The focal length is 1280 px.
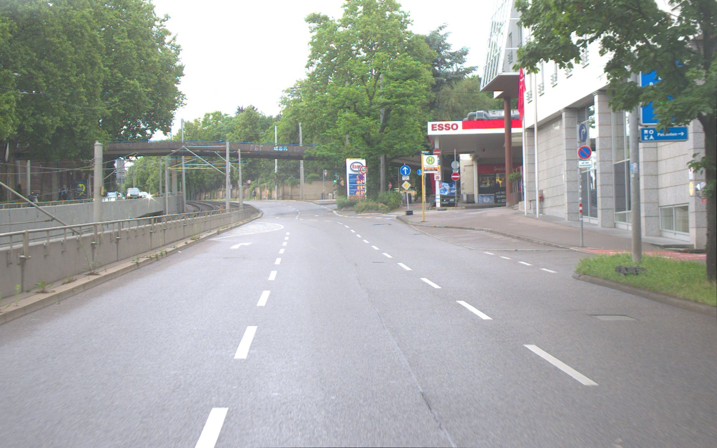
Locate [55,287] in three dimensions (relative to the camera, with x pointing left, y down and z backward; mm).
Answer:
(4467, 1008, -18998)

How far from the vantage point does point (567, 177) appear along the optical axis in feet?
200

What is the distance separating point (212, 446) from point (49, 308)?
974cm

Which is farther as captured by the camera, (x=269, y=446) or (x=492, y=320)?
(x=492, y=320)

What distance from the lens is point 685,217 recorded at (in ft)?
137

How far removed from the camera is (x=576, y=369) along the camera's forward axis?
11335mm

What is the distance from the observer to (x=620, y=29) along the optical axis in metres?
24.1

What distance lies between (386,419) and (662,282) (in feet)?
42.3

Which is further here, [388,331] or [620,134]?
[620,134]

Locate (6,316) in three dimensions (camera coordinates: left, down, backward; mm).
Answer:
(4138, 1140, -15157)

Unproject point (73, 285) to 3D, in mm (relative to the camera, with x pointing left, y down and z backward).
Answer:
(4366, 1006, -19782)

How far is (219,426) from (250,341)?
16.0 feet

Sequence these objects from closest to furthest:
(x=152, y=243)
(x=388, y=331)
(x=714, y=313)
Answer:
(x=388, y=331) < (x=714, y=313) < (x=152, y=243)

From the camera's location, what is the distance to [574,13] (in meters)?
20.3

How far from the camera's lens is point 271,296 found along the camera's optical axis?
64.2ft

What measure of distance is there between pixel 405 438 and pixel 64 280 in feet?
39.4

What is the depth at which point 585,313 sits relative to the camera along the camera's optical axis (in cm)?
1693

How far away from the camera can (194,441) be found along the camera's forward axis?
7962mm

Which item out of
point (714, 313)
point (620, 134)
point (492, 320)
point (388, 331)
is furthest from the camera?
point (620, 134)

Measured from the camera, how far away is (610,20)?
19619 mm

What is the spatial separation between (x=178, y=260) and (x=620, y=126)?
25.4 m

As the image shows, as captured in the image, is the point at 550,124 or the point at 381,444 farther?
the point at 550,124

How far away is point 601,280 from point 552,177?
42.2 meters
